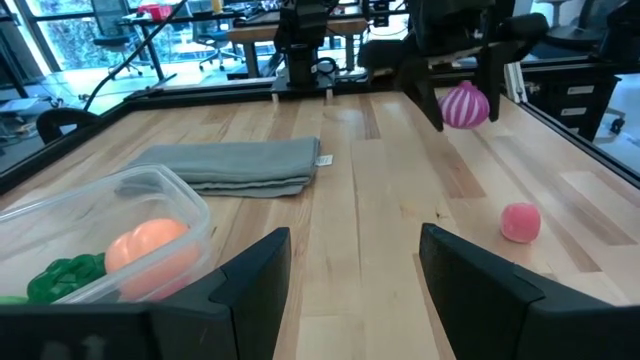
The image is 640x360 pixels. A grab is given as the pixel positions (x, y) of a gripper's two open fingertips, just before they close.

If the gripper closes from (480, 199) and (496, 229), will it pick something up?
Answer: No

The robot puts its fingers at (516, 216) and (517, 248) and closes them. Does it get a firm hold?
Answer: Yes

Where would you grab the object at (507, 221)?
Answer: [[478, 209], [557, 258]]

